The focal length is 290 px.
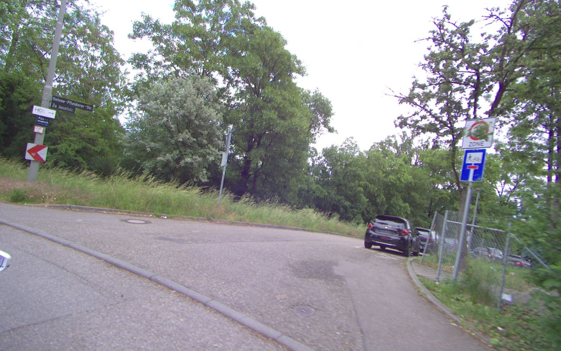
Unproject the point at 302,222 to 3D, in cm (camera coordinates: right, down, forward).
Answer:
(111, 198, 1513)

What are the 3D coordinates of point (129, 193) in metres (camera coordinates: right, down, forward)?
(-5.08, 0.34, 9.64)

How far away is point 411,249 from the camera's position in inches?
438

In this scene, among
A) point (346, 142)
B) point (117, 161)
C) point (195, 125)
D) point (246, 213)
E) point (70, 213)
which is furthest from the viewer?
point (346, 142)

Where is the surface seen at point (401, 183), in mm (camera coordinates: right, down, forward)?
(15561, 58, 37316)

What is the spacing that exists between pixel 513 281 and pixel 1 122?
24265mm

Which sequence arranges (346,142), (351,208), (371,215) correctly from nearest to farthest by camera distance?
(351,208) → (371,215) → (346,142)

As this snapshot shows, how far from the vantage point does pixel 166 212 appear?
9.79 meters

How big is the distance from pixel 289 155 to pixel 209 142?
5354 mm

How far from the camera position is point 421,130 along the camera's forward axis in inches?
394

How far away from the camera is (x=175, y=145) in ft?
50.9

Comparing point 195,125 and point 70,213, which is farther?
point 195,125

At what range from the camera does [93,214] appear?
8.12 meters

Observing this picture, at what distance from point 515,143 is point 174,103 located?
77.0ft

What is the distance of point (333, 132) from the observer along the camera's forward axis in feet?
168

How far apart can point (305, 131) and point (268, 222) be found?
24.7 feet

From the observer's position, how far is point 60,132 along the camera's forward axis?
52.2 feet

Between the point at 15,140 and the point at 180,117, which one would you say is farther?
the point at 15,140

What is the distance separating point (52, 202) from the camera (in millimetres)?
8178

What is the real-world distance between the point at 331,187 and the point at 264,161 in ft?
70.1

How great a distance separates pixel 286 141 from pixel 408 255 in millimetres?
11512

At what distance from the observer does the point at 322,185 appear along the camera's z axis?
114 ft
